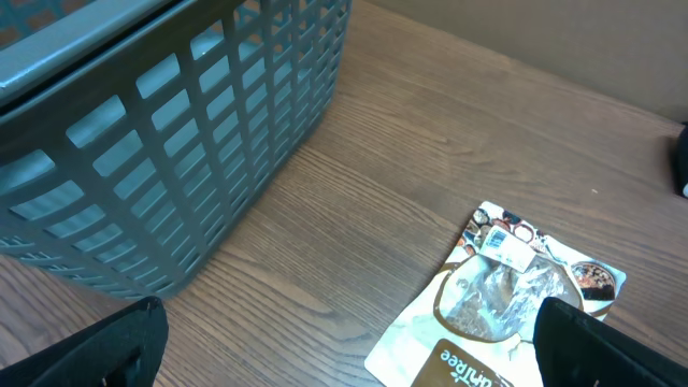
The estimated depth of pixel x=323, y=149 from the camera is 46.0 cm.
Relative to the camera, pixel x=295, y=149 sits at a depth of 43.6 cm.
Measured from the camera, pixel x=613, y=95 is 57.3 cm away.
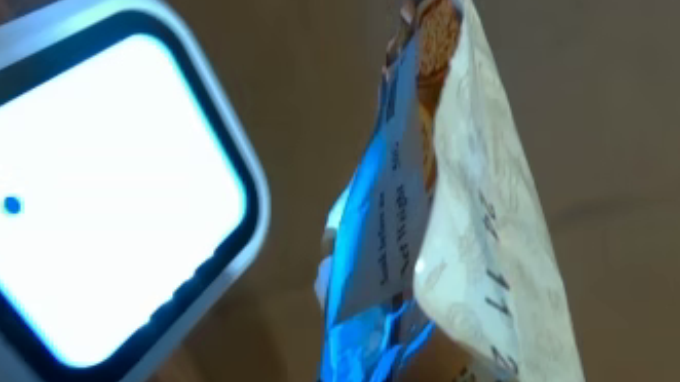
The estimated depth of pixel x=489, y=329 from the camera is 6.7 cm.
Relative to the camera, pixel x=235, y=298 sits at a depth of 30.4 cm.
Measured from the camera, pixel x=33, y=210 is 15.8 cm away.
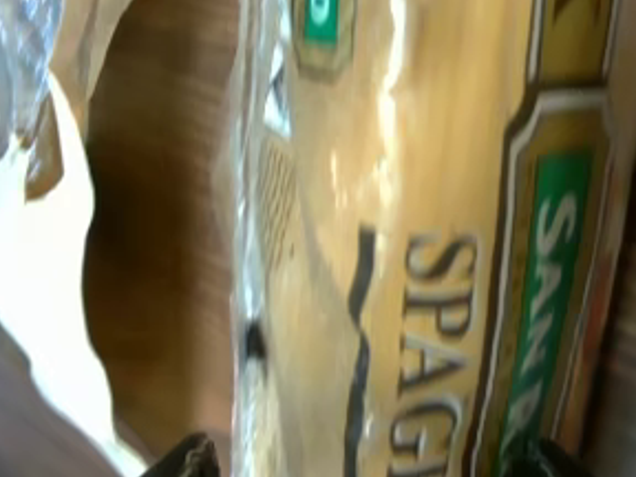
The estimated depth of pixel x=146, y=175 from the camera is 20.2 cm.
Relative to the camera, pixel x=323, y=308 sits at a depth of 8.4 cm.
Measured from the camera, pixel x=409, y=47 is 7.1 cm away.
